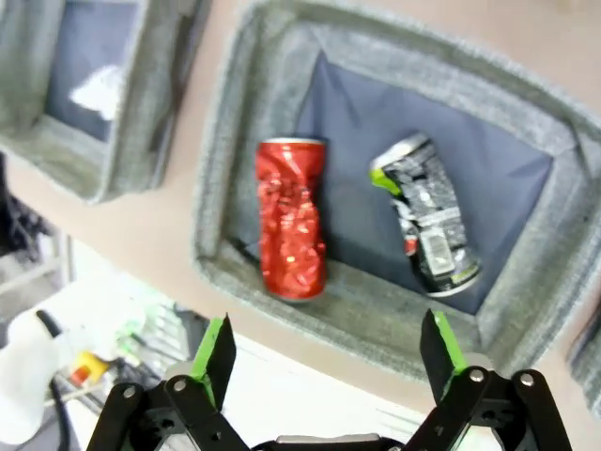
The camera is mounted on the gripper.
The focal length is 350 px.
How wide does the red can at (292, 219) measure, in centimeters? 4.8 cm
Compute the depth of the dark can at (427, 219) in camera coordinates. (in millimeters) 229 mm
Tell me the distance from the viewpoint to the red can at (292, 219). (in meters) 0.255 m
